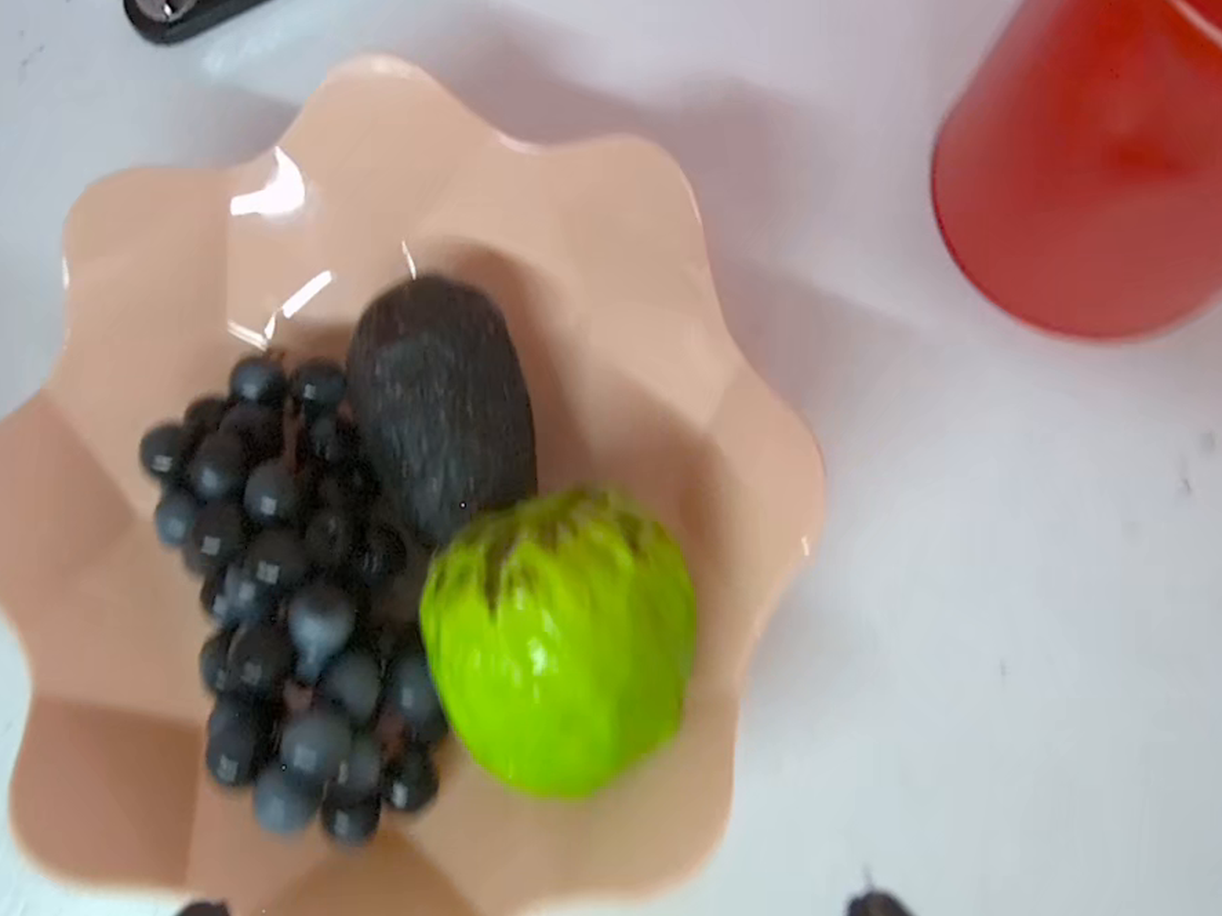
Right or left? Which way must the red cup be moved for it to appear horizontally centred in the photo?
Left.
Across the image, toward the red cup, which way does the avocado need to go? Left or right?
Right.
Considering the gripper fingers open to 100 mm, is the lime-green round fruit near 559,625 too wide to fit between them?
No.
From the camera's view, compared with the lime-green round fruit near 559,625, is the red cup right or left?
Right.
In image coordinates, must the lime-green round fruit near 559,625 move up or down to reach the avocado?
Up.
